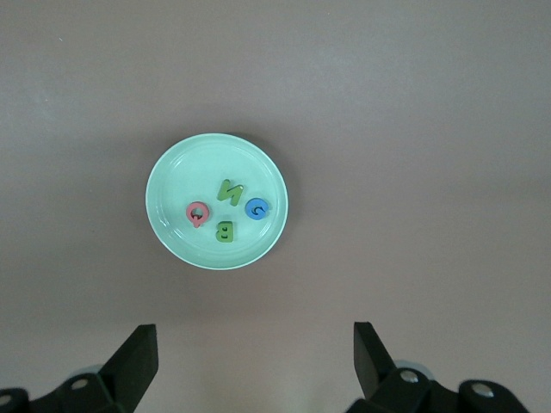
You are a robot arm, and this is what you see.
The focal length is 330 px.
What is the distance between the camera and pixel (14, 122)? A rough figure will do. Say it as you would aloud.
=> Forty-five centimetres.
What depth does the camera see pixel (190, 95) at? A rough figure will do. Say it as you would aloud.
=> Forty-five centimetres.
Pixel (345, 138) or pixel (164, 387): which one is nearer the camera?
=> Pixel (345, 138).
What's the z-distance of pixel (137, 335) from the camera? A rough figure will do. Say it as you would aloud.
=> Fourteen centimetres.
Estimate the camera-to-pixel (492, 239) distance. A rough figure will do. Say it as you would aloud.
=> Fifty-one centimetres.
